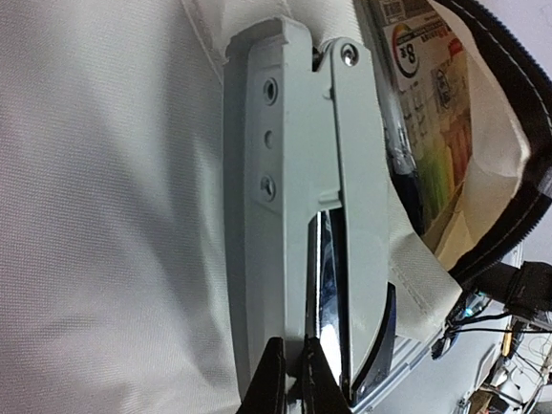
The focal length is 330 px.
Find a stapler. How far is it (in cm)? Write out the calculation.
Pixel: (312, 307)
Endpoints: (224, 221), (387, 212)
Span in the image = √((387 − 224)² + (221 − 212)²) = 163 px
Physical span ≈ 5.0 cm
Depth = focal length × physical span / span in the image = 330 × 5.0 / 163 = 10.1 cm
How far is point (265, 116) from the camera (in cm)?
8.0
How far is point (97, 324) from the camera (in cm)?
10.1
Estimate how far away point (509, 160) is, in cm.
10.8
